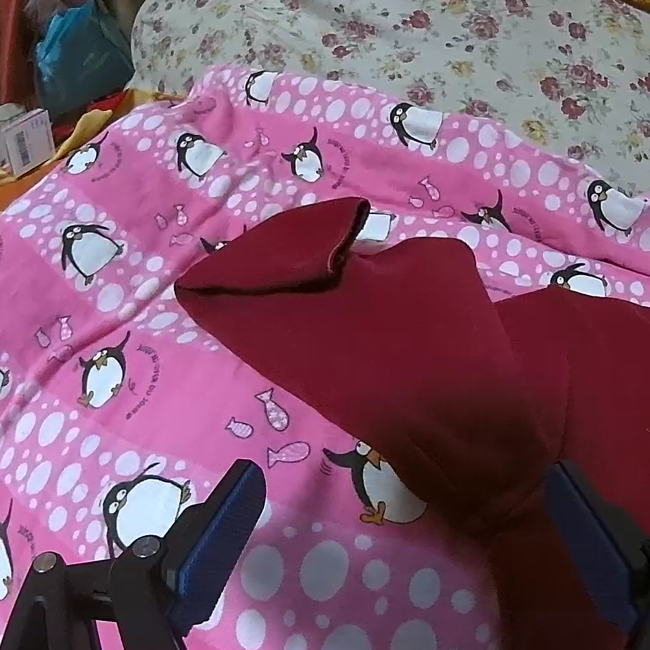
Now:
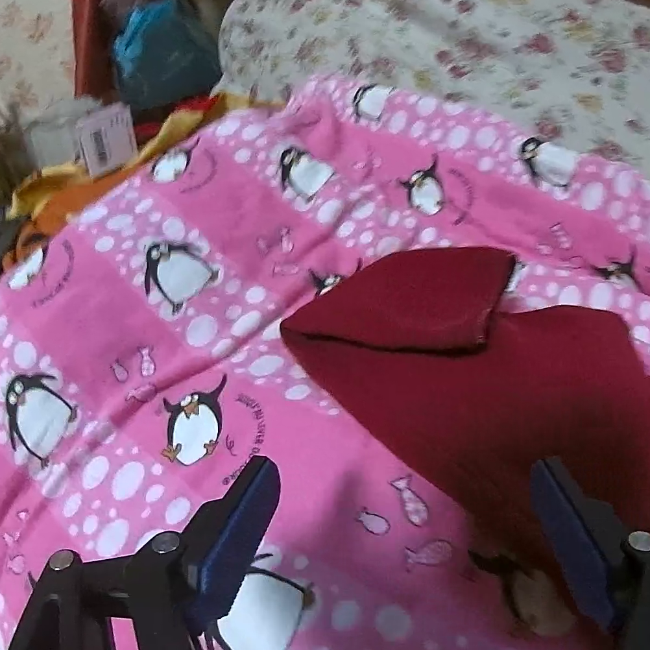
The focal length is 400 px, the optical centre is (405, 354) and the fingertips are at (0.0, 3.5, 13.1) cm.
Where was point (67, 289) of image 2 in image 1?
out of view
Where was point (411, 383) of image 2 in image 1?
[275, 316]
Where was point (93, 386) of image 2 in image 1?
[21, 353]
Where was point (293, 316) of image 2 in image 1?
[183, 276]
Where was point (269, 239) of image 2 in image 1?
[167, 214]
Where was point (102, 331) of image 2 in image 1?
[28, 305]
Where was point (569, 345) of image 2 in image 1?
[416, 273]
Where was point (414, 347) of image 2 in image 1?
[278, 287]
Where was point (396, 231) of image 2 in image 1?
[278, 199]
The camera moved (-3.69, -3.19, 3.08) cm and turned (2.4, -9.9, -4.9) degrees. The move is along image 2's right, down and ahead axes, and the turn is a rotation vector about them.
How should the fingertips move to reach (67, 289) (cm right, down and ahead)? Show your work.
Same point in image 1: out of view, so can't triangulate
Estimated depth ≈ 18.6 cm
Right of the camera ≈ -21.8 cm
Down from the camera ≈ -4.2 cm
Offset = (right, down, depth) − fingertips = (-21.8, -4.2, 18.6) − (0.0, 3.5, 13.1) = (-21.8, -7.7, 5.5) cm
Between the fingers? no
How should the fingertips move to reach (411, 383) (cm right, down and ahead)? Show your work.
Same point in image 1: (275, 316)
Lens distortion: too large to triangulate
Estimated depth ≈ 20.1 cm
Right of the camera = (x − centre x) × depth / focal length = (411 − 405) × 20.1 / 400 = 0.3 cm
Down from the camera = (y − centre y) × depth / focal length = (383 − 354) × 20.1 / 400 = 1.5 cm
Offset = (right, down, depth) − fingertips = (0.3, 1.5, 20.1) − (0.0, 3.5, 13.1) = (0.3, -2.0, 7.0) cm
Between the fingers? no
